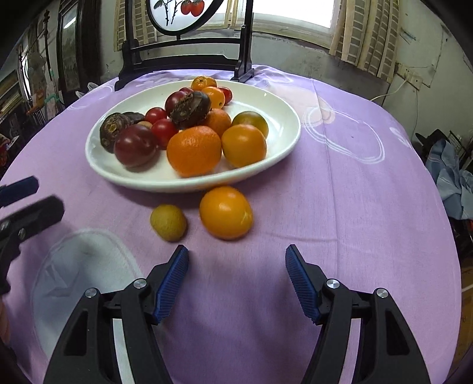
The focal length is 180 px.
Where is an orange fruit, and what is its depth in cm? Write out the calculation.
Location: (226, 212)
Edges: (213, 188), (238, 238)
Apparent span = sqrt((238 - 213)^2 + (238 - 188)^2) = 56 px
Actual span: about 3.7 cm
Depth = focal length * actual span / apparent span = 180 * 3.7 / 56 = 11.9 cm
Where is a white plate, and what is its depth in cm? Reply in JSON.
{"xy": [283, 118], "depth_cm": 20.7}
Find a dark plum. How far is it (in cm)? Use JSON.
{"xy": [134, 148], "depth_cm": 13.3}
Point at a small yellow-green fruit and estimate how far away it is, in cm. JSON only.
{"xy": [168, 221], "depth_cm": 11.7}
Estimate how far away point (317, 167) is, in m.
0.18
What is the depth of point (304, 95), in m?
0.30
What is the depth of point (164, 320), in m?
0.09
